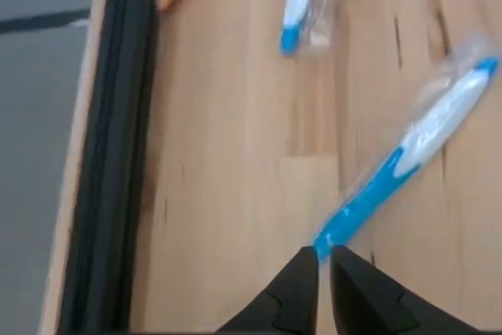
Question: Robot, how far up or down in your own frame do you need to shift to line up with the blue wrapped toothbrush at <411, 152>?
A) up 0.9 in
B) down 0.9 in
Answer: A) up 0.9 in

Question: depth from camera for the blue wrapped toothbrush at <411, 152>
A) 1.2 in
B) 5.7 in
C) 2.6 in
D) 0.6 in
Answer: B) 5.7 in

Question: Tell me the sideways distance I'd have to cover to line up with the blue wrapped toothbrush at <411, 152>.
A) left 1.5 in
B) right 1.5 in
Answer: B) right 1.5 in

